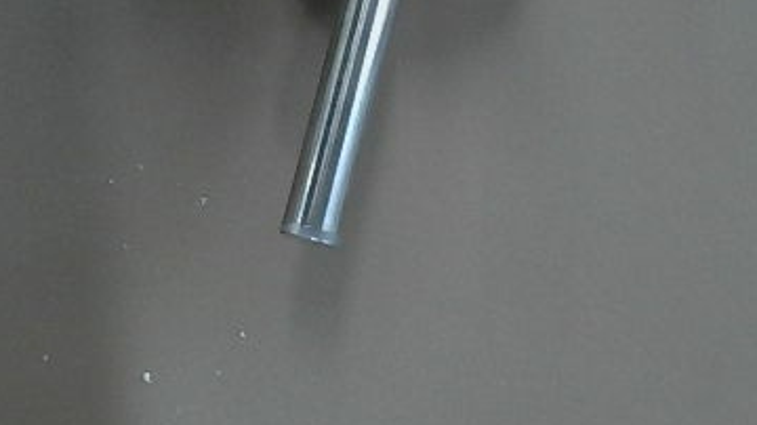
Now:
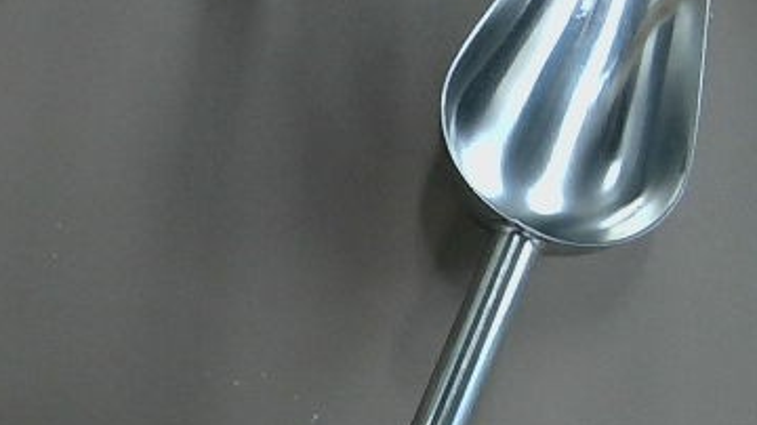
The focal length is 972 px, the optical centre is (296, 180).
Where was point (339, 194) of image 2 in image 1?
out of view
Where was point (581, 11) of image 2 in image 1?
out of view
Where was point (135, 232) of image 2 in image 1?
out of view
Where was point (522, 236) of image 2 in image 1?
out of view
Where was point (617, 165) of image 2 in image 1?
out of view
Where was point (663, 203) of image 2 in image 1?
out of view
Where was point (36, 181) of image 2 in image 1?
out of view
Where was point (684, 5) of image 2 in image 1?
out of view
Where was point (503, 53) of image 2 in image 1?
out of view
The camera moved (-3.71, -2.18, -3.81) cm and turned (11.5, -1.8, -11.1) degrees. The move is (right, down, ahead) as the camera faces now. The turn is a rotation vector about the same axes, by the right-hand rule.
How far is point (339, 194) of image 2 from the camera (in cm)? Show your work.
Match in image 1: out of view, so can't triangulate
Estimated depth ≈ 39.7 cm
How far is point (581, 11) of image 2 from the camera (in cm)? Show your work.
Match in image 1: out of view, so can't triangulate
Estimated depth ≈ 39.9 cm
